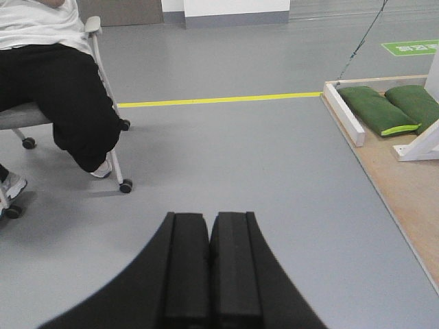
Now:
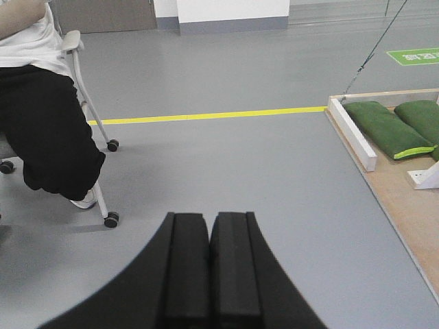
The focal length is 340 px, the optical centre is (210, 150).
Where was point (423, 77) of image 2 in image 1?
[414, 66]
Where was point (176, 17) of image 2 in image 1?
[182, 11]
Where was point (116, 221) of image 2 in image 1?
[130, 187]
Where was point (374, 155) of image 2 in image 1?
[362, 131]
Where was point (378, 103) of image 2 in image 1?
[369, 88]
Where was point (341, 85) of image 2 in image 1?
[337, 74]
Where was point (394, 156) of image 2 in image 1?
[382, 133]
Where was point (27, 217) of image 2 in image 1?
[49, 185]
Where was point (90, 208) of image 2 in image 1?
[105, 177]
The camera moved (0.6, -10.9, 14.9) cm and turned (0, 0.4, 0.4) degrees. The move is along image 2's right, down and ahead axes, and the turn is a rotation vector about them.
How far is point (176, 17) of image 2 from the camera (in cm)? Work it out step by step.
Same point in image 1: (182, 11)
Lens distortion: small
Corrected for the turn = (182, 11) rotated by (0, -0.4, -0.4) degrees = (179, 11)
Parallax in y = 11 - 17 = -6 px, too small to triangulate
Estimated depth ≈ 329.8 cm
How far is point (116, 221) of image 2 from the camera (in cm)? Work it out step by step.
Same point in image 1: (130, 187)
Lens distortion: small
Corrected for the turn = (130, 187) rotated by (0, -0.4, -0.4) degrees = (128, 188)
Parallax in y = 188 - 221 = -33 px
Pixels from centre = 188 - 150 = 38 px
Depth = (focal length * move down - pixels from centre * move ahead) / parallax = (340 * (-10.9) - 38 * 14.9) / (-33) = (-3706 - 566.2) / (-33) = -4272.2 / (-33) = 129.5 cm
